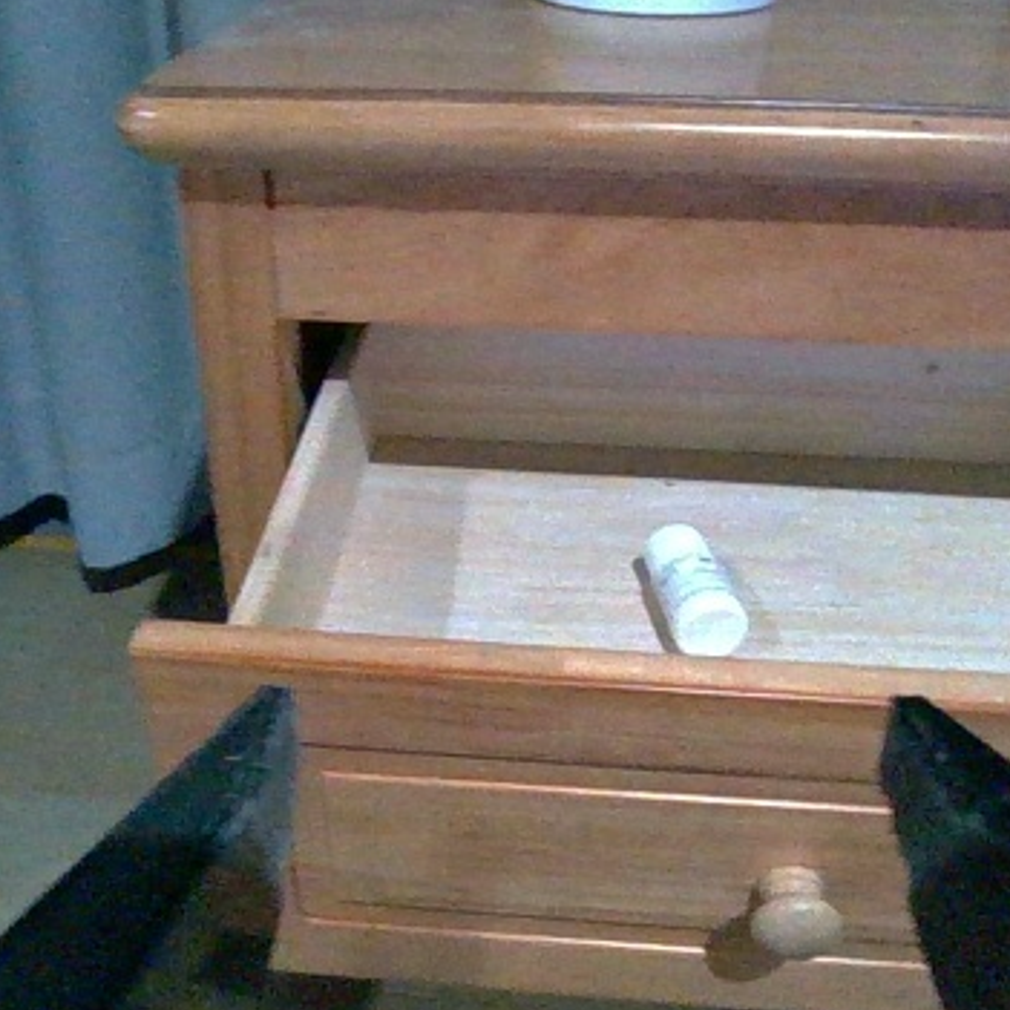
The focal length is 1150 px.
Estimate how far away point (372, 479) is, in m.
0.539
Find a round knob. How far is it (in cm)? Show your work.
Location: (792, 922)
Edges: (795, 867), (795, 959)
Span in the image = 959 − 867 = 92 px
Actual span ≈ 2.5 cm
Depth = focal length × actual span ÷ span in the image = 1150 × 2.5 ÷ 92 = 31.2 cm
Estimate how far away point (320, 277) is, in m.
0.435
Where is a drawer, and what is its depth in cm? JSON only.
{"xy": [551, 801], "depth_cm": 31.5}
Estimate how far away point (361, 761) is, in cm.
31.4
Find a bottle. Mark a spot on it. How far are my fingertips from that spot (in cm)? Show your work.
Where the fingertips would meet: pixel (583, 736), depth ≈ 10.2 cm
Bottle: pixel (703, 614), depth ≈ 42.8 cm
Ahead = object depth − fingertip depth = 42.8 − 10.2 = 32.6 cm
Right of the fingertips ≈ 7.3 cm
Down from the fingertips ≈ 2.3 cm
Distance = √(ahead² + right² + down²) = √(32.6² + 7.3² + 2.3²) = 33.5 cm
